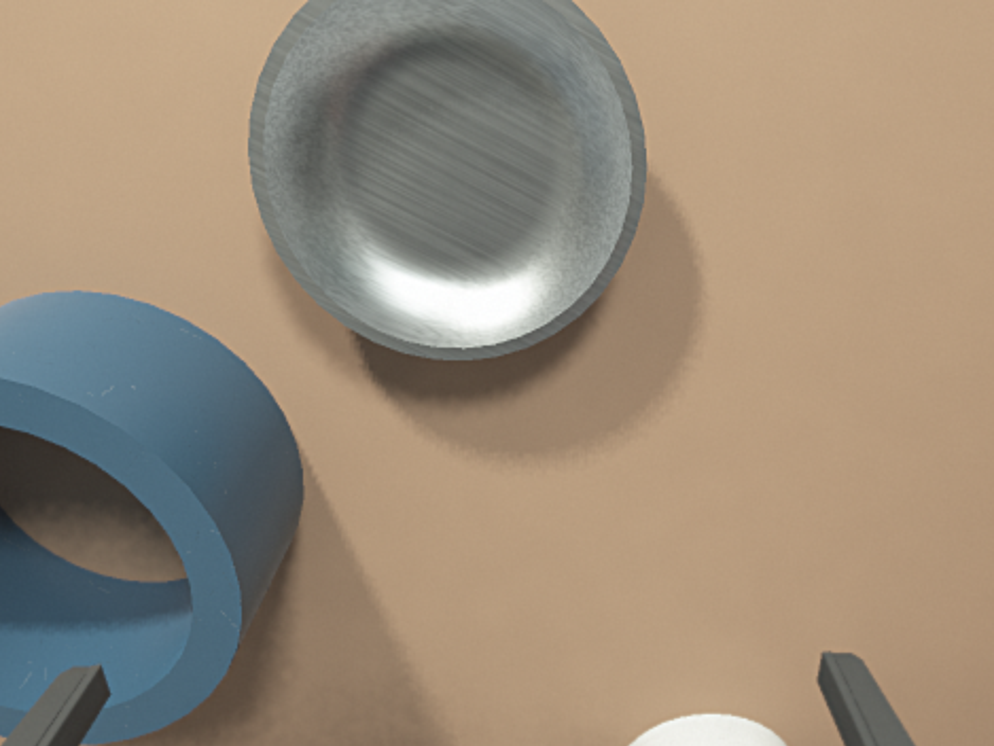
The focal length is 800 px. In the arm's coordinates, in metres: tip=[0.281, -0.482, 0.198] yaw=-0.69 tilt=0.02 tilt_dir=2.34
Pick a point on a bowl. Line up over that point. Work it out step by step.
Bowl: at (448, 168)
Going straight down, the gripper lands at: (505, 356)
Error right in the picture ≈ -0.011 m
Error up in the picture ≈ 0.046 m
Picture right, in the arm's axes = (cos(yaw), sin(yaw)) = (cos(-0.69), sin(-0.69)) = (0.771, -0.637)
Picture up, in the arm's axes = (-sin(yaw), cos(yaw)) = (0.637, 0.771)
Move = error right · picture right + error up · picture up = -0.011 · (0.771, -0.637) + 0.046 · (0.637, 0.771) = (0.021, 0.042) m
New position = tip + move = (0.281, -0.482) + (0.021, 0.042) = (0.302, -0.440) m
Length of the move = √(0.021² + 0.042²) = 0.047 m
Lined up before moving (within 0.02 m)? 0.047 ≥ 0.02, so no
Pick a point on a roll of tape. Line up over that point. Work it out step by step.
Roll of tape: at (181, 465)
Going straight down, the gripper lands at: (505, 356)
Error right in the picture ≈ -0.062 m
Error up in the picture ≈ -0.005 m
Picture right, in the arm's axes = (cos(yaw), sin(yaw)) = (cos(-0.69), sin(-0.69)) = (0.771, -0.637)
Picture up, in the arm's axes = (-sin(yaw), cos(yaw)) = (0.637, 0.771)
Move = error right · picture right + error up · picture up = -0.062 · (0.771, -0.637) + (-0.005) · (0.637, 0.771) = (-0.051, 0.036) m
New position = tip + move = (0.281, -0.482) + (-0.051, 0.036) = (0.230, -0.446) m
Length of the move = √((-0.051)² + 0.036²) = 0.062 m
Lined up before moving (within 0.02 m)? 0.062 ≥ 0.02, so no
